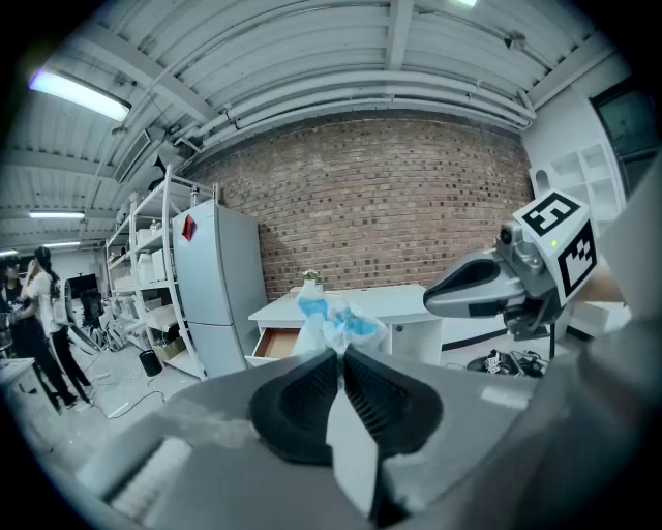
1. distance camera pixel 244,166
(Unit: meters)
1.3 m.
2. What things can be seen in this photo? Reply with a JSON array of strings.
["gripper jaws", "crumpled white and blue item", "second gripper with black and white markers", "fridge", "white desk", "open drawer", "small potted plant", "metal shelving", "brick wall", "people", "ceiling lights", "pipes"]
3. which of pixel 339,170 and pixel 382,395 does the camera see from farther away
Pixel 339,170.
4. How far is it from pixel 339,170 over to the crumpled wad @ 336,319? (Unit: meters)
1.5 m.
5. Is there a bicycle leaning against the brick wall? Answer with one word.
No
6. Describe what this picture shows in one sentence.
A gripper holds a crumpled white and blue item in a room with a brick wall, a fridge, a white desk, metal shelving and people standing off to the left.
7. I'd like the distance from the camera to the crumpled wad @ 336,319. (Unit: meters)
0.1 m.
